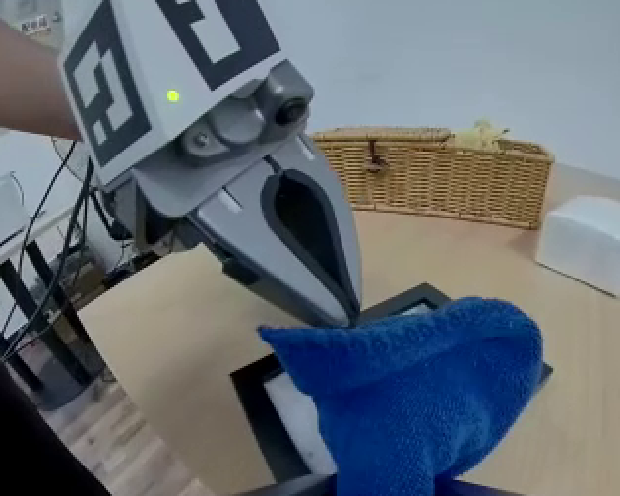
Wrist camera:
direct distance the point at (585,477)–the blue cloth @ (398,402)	4.4 inches.
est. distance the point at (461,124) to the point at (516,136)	6.9 inches.
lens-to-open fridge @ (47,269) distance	No open fridge in this image.
